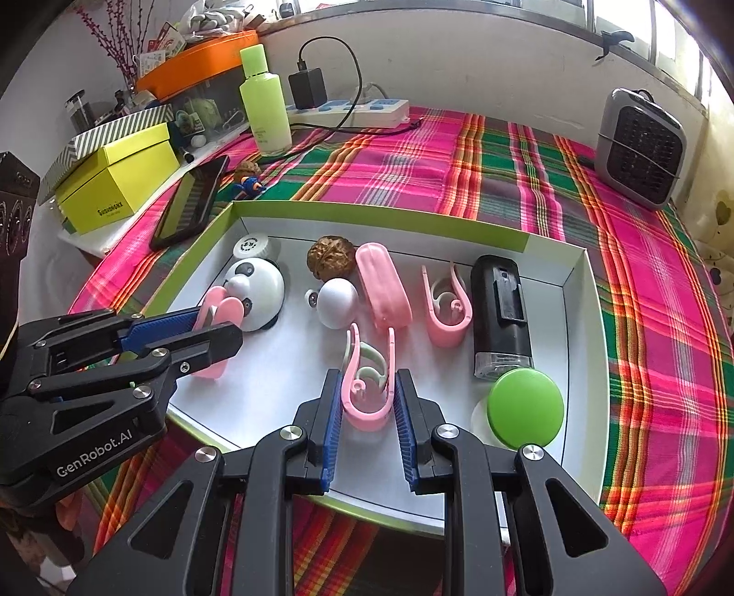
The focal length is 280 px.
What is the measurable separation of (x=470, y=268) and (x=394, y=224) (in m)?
0.053

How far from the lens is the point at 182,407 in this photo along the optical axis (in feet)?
0.437

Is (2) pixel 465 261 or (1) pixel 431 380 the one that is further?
(2) pixel 465 261

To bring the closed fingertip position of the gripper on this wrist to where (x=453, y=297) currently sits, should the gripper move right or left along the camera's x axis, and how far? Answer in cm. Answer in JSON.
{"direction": "right", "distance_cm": 4.3}

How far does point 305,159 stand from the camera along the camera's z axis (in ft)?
0.931

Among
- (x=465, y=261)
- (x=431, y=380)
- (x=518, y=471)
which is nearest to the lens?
(x=518, y=471)

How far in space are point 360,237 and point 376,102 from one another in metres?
0.302

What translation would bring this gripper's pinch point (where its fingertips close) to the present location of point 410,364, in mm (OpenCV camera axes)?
(21, -9, 7)

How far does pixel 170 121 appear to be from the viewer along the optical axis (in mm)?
336

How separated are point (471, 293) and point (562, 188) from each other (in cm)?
19.5

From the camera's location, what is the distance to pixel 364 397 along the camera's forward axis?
0.372 feet

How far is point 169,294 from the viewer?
0.486 feet

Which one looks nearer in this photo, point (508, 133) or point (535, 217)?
point (535, 217)

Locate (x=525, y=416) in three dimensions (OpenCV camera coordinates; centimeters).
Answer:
(5.8, 3.9, 8.5)

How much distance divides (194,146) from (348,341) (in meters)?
0.564

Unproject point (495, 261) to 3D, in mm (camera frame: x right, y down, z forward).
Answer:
(71, -25, 140)

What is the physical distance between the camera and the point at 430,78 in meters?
0.377

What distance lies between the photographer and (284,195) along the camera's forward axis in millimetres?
240

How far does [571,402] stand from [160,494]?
16.7cm

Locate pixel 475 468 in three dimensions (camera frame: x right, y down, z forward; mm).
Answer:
(29, 42, 61)

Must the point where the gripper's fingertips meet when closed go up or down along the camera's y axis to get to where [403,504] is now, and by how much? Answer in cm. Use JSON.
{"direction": "down", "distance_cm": 4.7}

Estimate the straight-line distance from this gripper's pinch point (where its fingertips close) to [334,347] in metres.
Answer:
0.029

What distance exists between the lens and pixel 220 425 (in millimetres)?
126

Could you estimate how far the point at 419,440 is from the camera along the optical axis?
7.4 centimetres

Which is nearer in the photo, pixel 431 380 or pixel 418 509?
pixel 418 509

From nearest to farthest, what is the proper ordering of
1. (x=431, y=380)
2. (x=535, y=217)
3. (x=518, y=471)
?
(x=518, y=471)
(x=431, y=380)
(x=535, y=217)

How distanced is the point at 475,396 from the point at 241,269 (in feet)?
0.475
